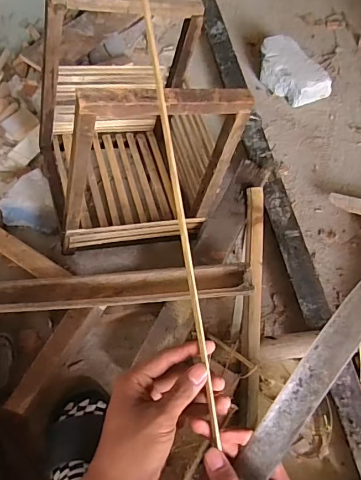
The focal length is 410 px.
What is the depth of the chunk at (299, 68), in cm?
109.4
